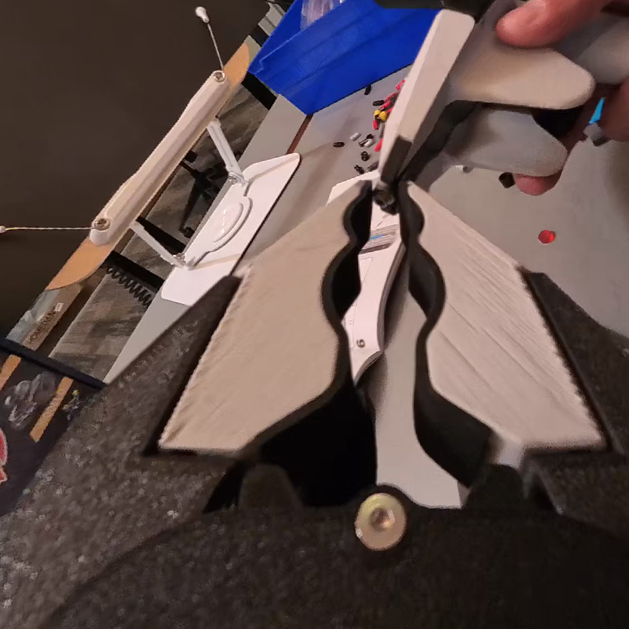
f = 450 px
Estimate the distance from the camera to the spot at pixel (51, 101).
435 mm
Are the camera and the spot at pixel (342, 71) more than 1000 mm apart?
no
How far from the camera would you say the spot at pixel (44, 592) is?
61 mm
